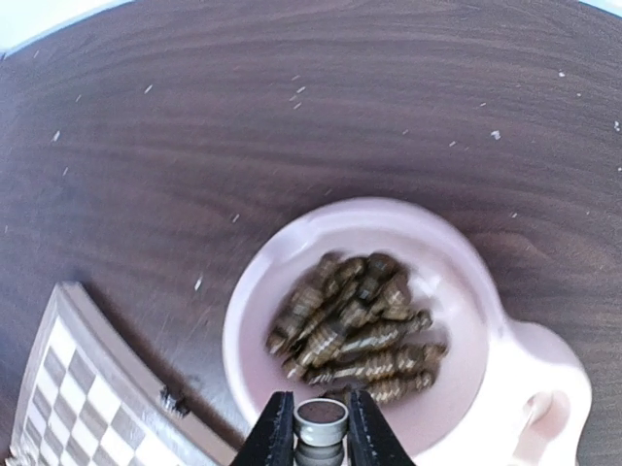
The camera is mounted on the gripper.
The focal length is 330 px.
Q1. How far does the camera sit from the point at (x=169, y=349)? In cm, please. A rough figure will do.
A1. Estimated at 22 centimeters.

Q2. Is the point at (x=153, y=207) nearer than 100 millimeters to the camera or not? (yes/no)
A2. No.

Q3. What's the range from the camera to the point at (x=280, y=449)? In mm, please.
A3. Depth: 65 millimeters.

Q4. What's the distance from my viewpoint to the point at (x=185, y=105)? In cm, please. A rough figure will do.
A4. 24 centimeters.

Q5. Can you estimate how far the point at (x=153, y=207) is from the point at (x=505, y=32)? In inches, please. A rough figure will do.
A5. That's roughly 12 inches.

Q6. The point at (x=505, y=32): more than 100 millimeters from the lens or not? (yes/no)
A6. Yes.

